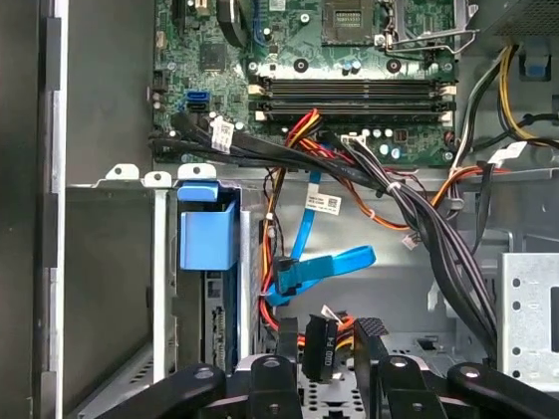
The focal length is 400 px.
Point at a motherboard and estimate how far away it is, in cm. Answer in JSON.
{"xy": [277, 30], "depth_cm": 32.2}
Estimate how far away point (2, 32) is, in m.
0.16
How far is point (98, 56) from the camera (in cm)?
22.7
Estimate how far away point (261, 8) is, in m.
0.32
